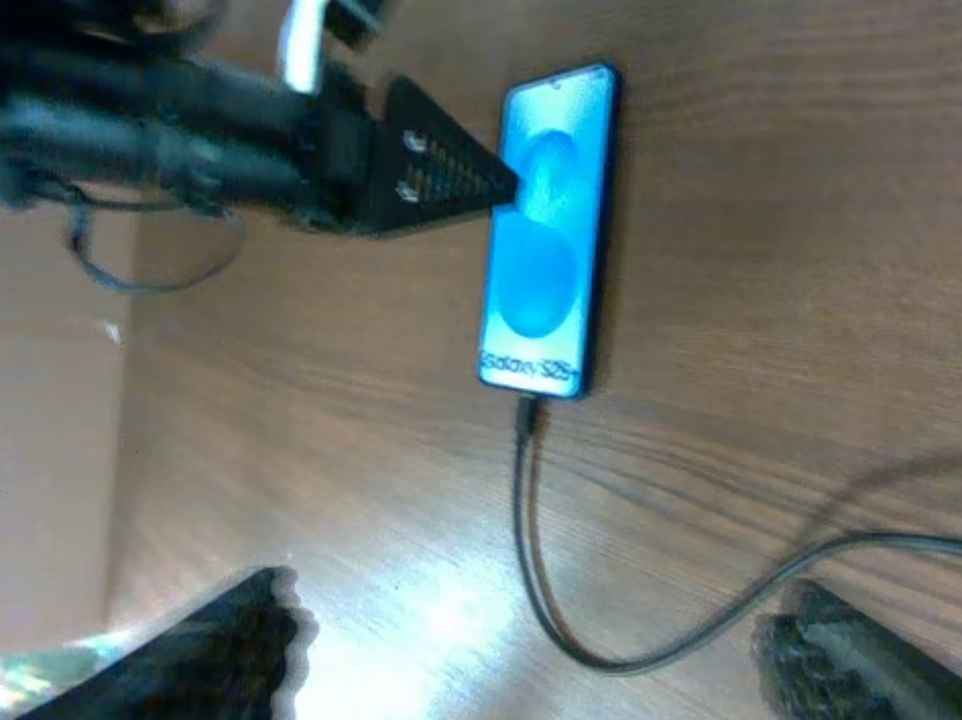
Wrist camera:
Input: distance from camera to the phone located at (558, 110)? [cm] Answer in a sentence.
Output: The distance from the camera to the phone located at (558, 110) is 32.7 cm.
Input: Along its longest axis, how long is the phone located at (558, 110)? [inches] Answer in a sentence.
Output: In real life, the phone located at (558, 110) is about 6.2 in long.
